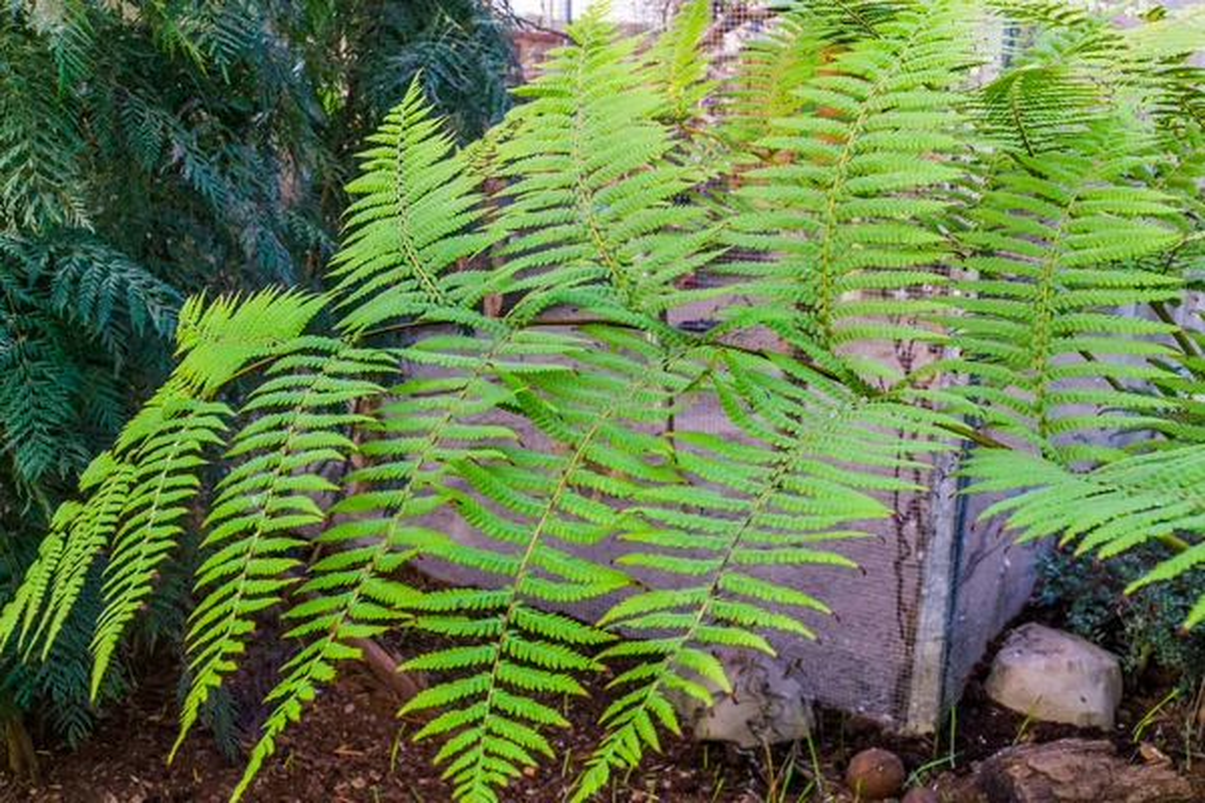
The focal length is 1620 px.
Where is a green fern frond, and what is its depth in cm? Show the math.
Location: (1065, 286)
Edges: (1041, 446), (1097, 125)
Span in pixels = √((1097 - 1041)² + (446 - 125)²) = 326 px
True span ≈ 29.3 cm
Distance = focal length · true span / span in pixels = 1620 · 29.3 / 326 = 145.6 cm
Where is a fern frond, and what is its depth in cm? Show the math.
Location: (274, 498)
Edges: (173, 751), (338, 342)
Span in pixels = √((338 - 173)² + (751 - 342)²) = 441 px
True span ≈ 36.6 cm
Distance = focal length · true span / span in pixels = 1620 · 36.6 / 441 = 134.4 cm
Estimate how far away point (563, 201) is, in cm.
149.4
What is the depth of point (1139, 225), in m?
1.43
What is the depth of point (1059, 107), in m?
1.50
